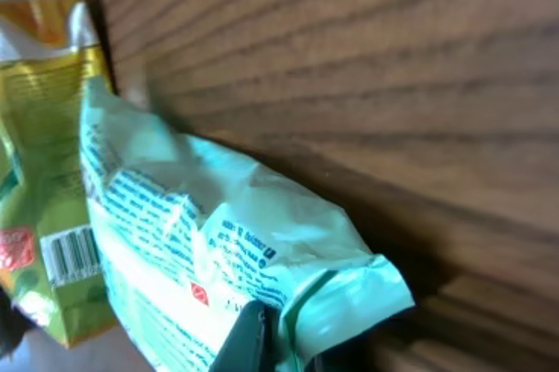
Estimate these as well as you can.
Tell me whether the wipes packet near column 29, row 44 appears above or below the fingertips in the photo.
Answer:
above
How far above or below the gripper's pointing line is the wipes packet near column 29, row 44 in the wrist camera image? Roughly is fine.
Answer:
3 centimetres up
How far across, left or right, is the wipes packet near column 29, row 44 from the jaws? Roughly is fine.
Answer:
9 centimetres to the left
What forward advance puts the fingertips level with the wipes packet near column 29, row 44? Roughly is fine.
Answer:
about 11 centimetres
